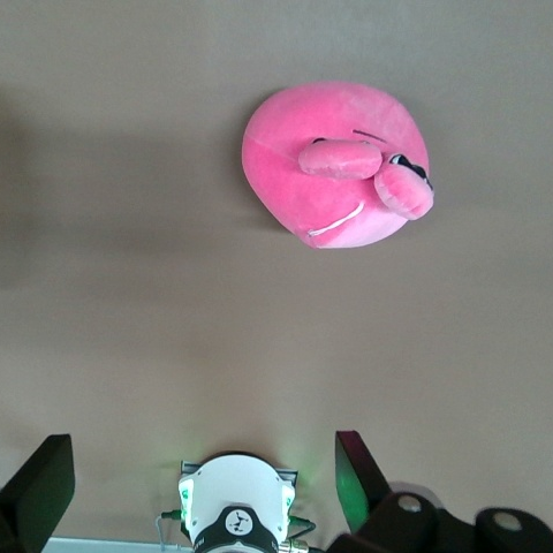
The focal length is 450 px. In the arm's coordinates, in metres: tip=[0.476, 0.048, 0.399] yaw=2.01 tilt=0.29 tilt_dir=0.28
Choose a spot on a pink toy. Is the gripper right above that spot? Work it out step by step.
Pink toy: pixel (335, 158)
Going straight down, the gripper lands at: (236, 195)
Offset right in the image ≈ 0.081 m
Offset up in the image ≈ 0.069 m
Image right, in the arm's axes = (cos(yaw), sin(yaw)) = (cos(2.01), sin(2.01)) = (-0.425, 0.905)
Image up, in the arm's axes = (-sin(yaw), cos(yaw)) = (-0.905, -0.425)
Move = offset right × image right + offset up × image up = 0.081 × (-0.425, 0.905) + 0.069 × (-0.905, -0.425) = (-0.097, 0.044) m
New position = tip + move = (0.476, 0.048) + (-0.097, 0.044) = (0.379, 0.092) m
Length of the move = √((-0.097)² + 0.044²) = 0.107 m
Lined up (within 0.02 m)? 0.107 ≥ 0.02, so no
